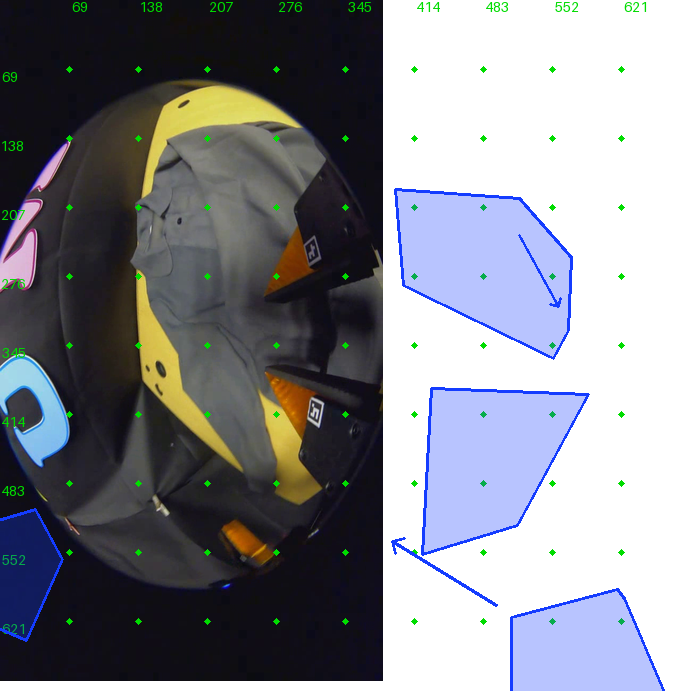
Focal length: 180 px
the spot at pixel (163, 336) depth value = 417 mm
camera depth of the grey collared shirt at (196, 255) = 274 mm
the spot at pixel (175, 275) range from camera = 330 mm
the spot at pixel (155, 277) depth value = 380 mm
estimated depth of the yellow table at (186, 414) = 451 mm
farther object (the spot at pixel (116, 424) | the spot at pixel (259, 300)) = the spot at pixel (116, 424)
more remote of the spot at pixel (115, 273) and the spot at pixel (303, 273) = the spot at pixel (115, 273)
